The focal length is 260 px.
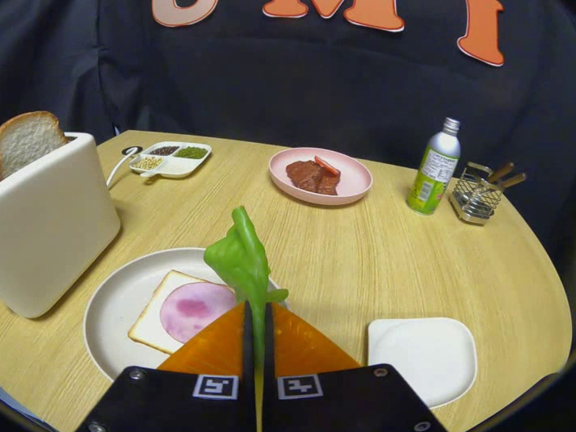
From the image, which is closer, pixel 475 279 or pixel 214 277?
pixel 214 277

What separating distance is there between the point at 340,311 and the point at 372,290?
0.06m

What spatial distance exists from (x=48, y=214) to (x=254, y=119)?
0.66 m

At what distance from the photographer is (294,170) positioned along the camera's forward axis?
20.14 inches

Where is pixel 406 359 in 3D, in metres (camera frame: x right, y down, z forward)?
(0.125, 0.169, 0.211)

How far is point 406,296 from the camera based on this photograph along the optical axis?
29.5cm

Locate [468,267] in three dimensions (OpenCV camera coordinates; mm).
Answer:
(292, 100, 345)

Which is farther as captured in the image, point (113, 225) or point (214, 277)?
point (113, 225)

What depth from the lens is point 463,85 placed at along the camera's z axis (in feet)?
1.65

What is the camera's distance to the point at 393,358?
21.3cm

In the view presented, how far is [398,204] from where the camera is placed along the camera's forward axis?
490 millimetres

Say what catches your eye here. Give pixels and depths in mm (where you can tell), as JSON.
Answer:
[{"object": "white toaster", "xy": [34, 228], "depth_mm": 170}, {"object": "square white tray", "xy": [423, 357], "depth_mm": 212}, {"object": "green bottle", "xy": [435, 172], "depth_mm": 404}, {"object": "pink plate", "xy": [346, 187], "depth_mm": 512}, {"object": "round wooden table", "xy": [383, 269], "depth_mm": 337}, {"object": "wire holder", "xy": [478, 195]}]

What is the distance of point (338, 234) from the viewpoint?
39.6 cm

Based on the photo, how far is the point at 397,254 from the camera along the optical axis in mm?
365

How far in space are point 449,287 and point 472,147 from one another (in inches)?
21.28

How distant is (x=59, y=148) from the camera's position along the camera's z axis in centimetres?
19.6

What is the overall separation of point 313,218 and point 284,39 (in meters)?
0.55
